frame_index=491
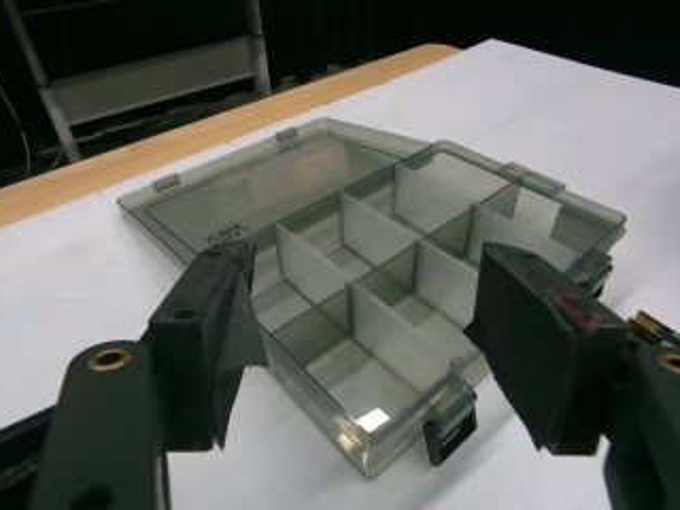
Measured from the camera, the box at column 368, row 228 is 278mm away.
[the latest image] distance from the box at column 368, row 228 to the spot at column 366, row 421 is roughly 113mm
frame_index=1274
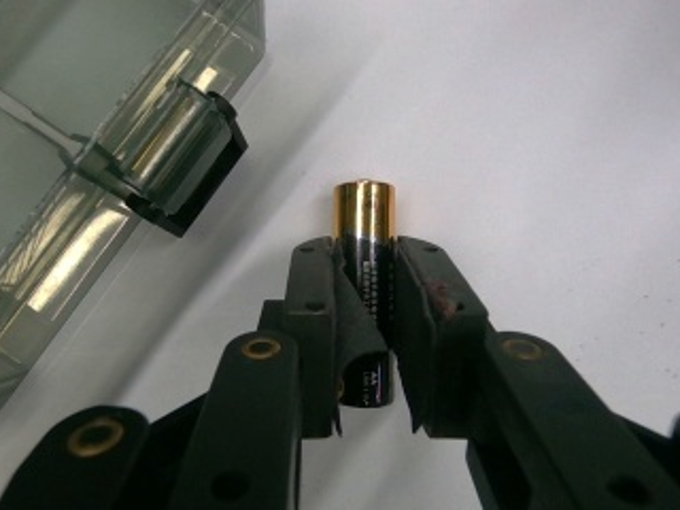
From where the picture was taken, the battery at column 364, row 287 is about 94mm away.
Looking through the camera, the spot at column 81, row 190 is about 70mm away.
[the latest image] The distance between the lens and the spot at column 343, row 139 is 115mm.
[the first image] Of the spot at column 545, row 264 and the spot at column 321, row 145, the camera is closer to the spot at column 545, row 264.
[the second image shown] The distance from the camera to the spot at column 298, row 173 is 113mm.
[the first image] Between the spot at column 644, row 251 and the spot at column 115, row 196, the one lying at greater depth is the spot at column 115, row 196.
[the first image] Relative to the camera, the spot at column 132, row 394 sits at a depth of 59mm.
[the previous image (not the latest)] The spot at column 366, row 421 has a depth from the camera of 212mm.
